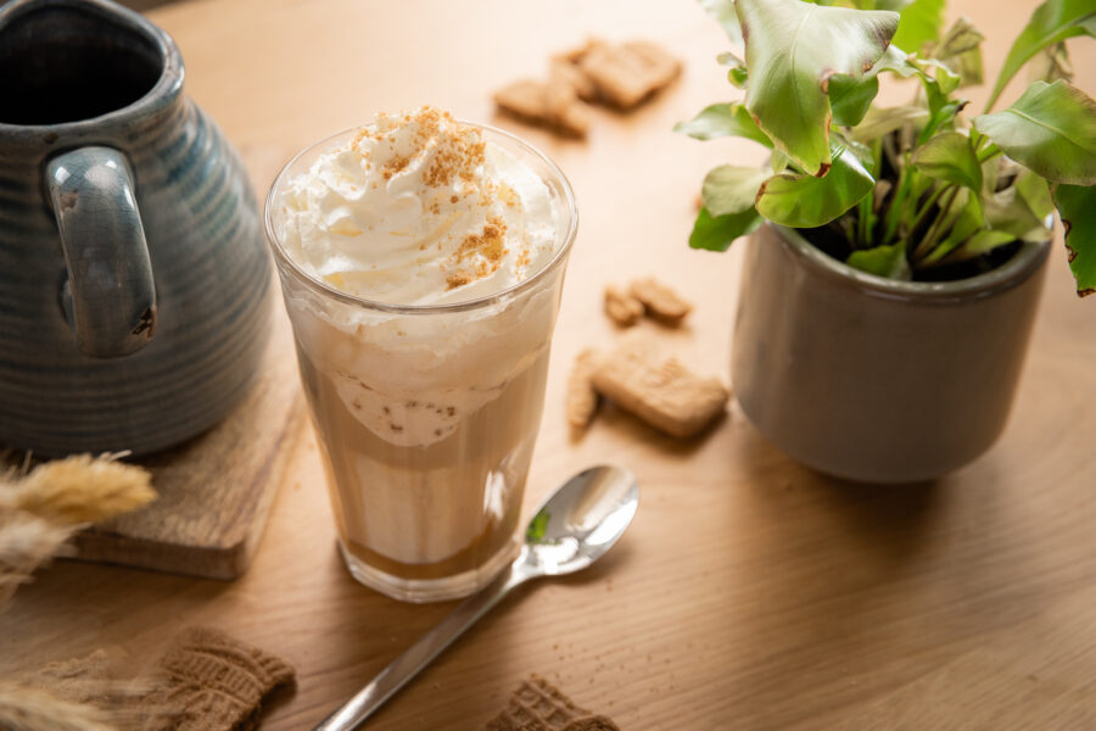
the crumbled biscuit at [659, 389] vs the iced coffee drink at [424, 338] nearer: The iced coffee drink
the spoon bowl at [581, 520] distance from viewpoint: 51 centimetres
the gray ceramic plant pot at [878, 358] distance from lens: 48 centimetres
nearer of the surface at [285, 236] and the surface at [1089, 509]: The surface at [285, 236]
